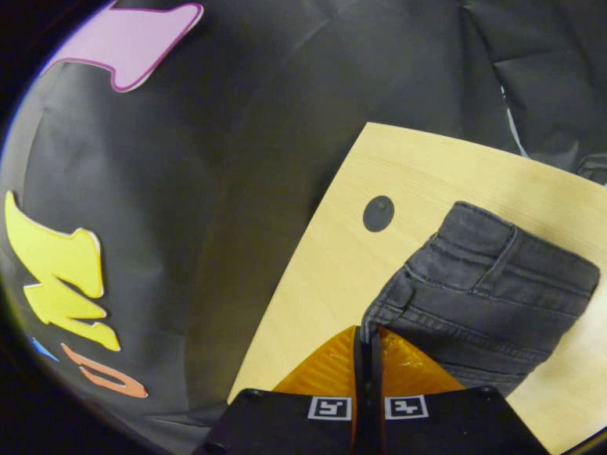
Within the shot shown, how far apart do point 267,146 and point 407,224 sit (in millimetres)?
236

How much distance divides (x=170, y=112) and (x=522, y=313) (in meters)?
0.42

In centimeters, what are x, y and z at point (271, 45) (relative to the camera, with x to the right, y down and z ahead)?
(-6.8, -28.8, 26.5)

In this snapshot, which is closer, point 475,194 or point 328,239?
point 475,194

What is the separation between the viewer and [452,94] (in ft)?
1.21

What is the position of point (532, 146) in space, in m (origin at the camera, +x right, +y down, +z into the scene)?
(0.750, -0.324, 0.535)

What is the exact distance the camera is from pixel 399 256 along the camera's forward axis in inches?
11.28

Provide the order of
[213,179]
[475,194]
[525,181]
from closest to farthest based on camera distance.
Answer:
1. [525,181]
2. [475,194]
3. [213,179]

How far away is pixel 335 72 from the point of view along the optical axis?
329 millimetres

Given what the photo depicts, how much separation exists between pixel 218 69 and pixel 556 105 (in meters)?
0.81

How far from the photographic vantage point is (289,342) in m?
0.44

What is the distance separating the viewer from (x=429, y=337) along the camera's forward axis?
12.7 cm

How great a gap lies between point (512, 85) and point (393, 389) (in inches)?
30.06

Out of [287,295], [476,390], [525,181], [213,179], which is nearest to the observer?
[476,390]

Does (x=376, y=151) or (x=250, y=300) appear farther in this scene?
(x=250, y=300)

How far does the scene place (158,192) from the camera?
29.5 cm

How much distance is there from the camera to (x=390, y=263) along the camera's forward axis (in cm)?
29.5

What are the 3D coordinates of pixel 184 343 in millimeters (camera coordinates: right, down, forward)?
(-273, 273, 439)

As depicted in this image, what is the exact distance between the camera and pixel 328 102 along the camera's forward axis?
359 millimetres

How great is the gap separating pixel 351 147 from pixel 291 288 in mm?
321

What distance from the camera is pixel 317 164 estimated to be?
418 mm

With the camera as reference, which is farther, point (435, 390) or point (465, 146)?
point (465, 146)

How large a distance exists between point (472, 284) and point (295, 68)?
378 millimetres
